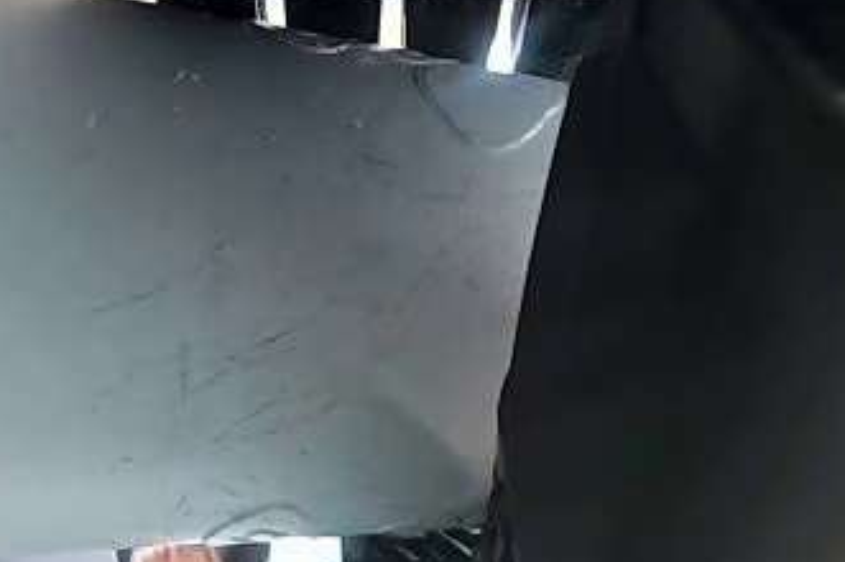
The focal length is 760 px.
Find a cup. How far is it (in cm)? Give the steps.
Pixel: (187, 282)
Opposite edges: (161, 539), (260, 30)
Span in the image = sqrt((260 - 161)^2 + (539 - 30)^2) = 519 px
Real span ≈ 5.9 cm
Depth = focal length * real span / span in the image = 760 * 5.9 / 519 = 8.6 cm
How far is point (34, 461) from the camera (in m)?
0.081
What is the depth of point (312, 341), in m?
0.083
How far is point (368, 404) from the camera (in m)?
0.084
